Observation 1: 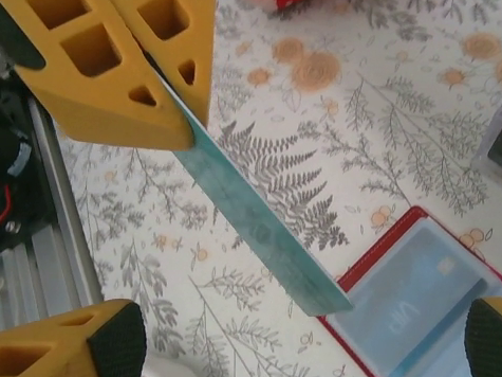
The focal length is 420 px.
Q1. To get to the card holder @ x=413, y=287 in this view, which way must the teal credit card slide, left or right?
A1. right

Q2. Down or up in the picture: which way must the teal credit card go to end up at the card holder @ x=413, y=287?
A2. down

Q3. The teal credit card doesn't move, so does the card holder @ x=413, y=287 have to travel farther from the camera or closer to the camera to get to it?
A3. closer

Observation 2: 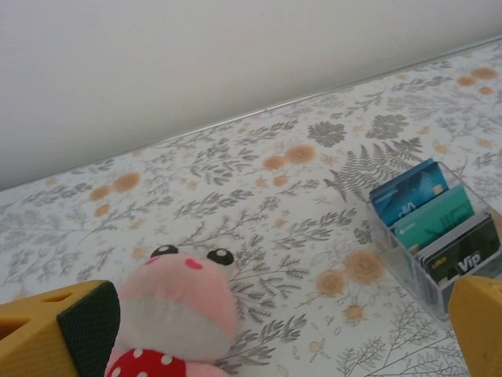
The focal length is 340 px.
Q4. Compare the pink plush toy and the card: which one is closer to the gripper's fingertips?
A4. the pink plush toy

